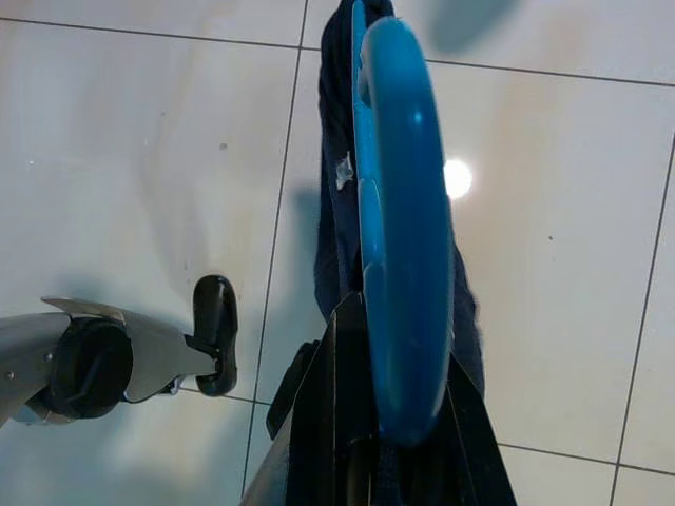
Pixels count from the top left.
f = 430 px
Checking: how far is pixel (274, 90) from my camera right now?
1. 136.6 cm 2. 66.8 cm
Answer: 2.
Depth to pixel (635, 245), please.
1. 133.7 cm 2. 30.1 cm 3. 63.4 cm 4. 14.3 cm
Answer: 3.
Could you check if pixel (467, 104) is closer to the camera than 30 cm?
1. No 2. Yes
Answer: 1.
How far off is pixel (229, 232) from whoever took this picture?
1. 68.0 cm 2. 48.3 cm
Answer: 1.
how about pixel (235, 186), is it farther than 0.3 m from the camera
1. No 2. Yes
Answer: 2.
